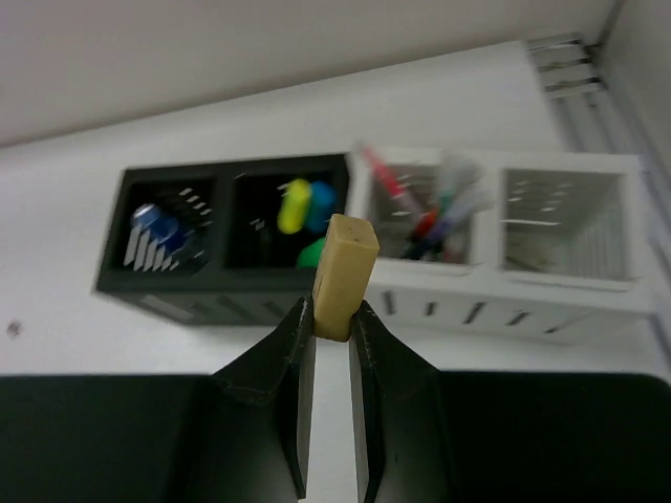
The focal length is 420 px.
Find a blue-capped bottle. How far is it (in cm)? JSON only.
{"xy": [180, 241], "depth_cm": 31.1}
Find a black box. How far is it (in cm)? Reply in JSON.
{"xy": [243, 285], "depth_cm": 28.1}
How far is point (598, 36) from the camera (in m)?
0.50
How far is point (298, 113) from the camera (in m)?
0.49
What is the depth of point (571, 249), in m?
0.35
